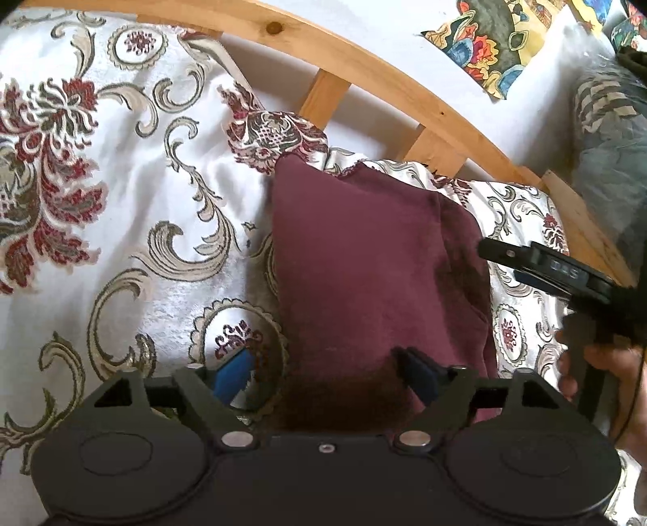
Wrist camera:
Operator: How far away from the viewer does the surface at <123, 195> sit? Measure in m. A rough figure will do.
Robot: approx. 0.17 m
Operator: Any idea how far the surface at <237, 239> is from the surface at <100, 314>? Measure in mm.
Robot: approx. 119 mm
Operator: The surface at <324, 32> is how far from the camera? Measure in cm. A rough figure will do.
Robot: approx. 29 cm
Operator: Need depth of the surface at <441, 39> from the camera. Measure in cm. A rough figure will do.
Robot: approx. 36 cm
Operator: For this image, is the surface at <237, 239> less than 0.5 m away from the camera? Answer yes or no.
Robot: yes
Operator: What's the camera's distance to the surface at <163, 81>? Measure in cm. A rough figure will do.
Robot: approx. 21 cm
